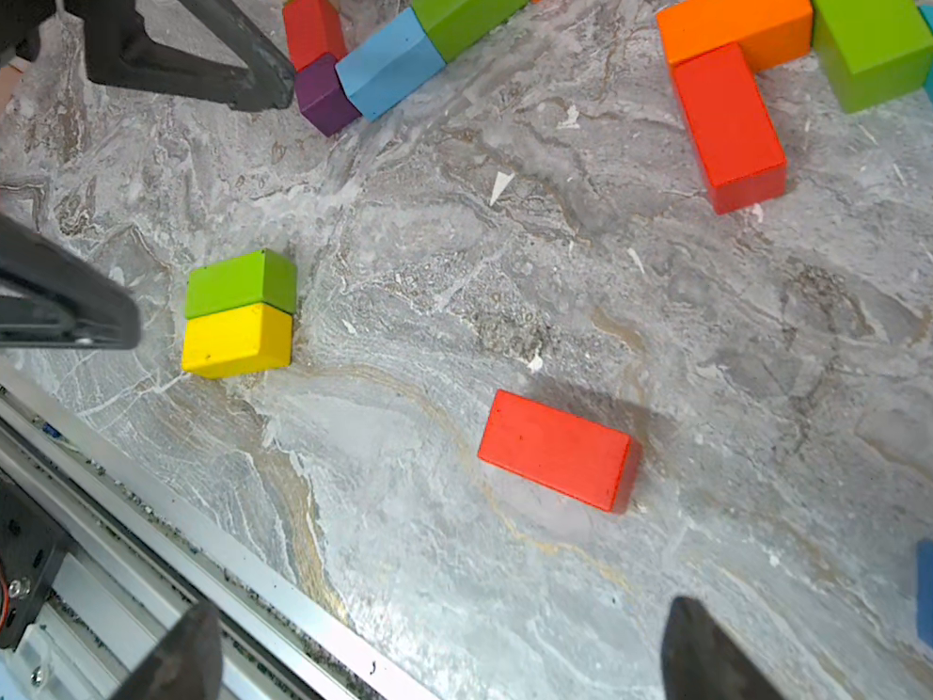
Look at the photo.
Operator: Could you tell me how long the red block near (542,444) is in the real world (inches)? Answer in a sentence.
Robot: I'd guess 2.5in.
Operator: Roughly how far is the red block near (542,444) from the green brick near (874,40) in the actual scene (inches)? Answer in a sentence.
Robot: The distance is about 8.0in.
